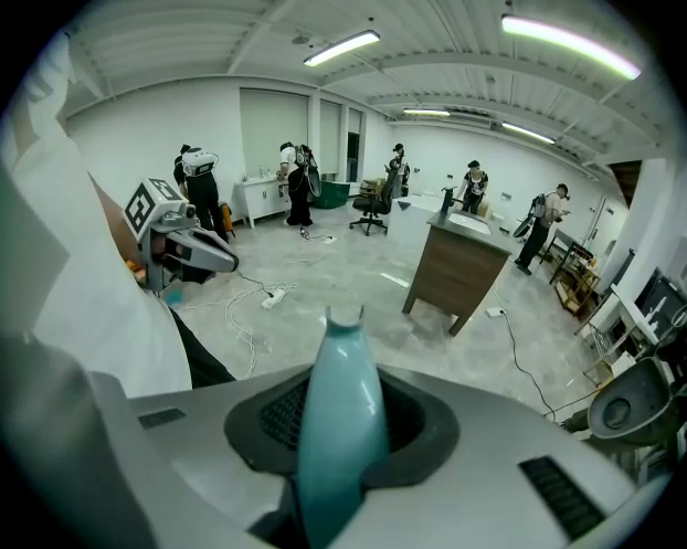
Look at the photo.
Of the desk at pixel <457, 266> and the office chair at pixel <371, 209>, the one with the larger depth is the office chair.
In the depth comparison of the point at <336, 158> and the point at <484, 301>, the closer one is the point at <484, 301>.
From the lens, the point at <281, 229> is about 259 centimeters away.
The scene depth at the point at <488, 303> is 136 centimeters.
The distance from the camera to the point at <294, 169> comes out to 223 centimeters.
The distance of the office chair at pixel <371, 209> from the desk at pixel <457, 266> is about 170 centimeters.
